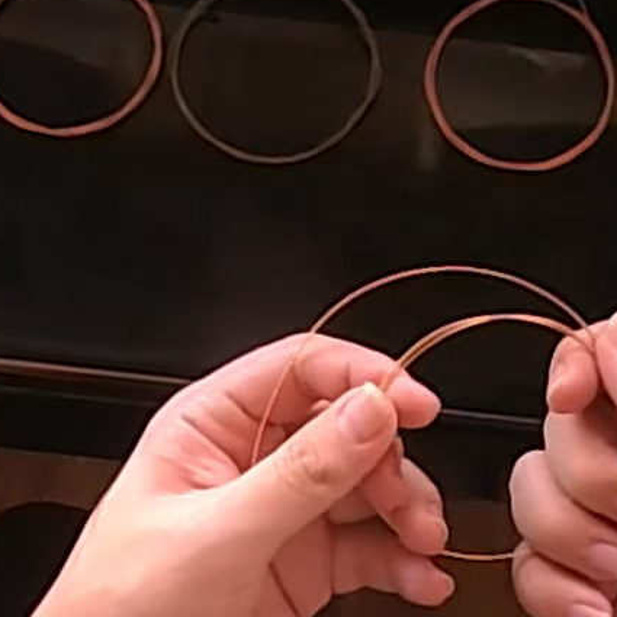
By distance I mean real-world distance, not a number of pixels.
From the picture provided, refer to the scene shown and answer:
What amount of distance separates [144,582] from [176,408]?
5.1 centimetres

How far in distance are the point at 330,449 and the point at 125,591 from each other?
60 millimetres

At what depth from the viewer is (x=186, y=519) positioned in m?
0.245

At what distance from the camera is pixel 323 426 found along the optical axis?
251 millimetres

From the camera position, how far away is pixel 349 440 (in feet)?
0.811

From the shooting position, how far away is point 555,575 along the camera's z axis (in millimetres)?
262

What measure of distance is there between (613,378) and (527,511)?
46 millimetres

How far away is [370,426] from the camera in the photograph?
0.246 meters

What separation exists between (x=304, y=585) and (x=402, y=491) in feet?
0.182

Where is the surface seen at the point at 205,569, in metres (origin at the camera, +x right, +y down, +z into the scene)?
(-0.025, 0.063, 0.241)

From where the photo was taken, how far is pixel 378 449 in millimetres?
248

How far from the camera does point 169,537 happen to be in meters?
0.244

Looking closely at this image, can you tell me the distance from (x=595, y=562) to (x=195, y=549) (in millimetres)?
104

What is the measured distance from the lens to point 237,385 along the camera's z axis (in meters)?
0.272

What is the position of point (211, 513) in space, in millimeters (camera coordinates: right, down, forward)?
(-23, 50, 244)

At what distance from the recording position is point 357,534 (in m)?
0.295

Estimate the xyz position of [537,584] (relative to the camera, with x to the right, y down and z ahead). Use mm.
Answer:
(62, 75, 264)
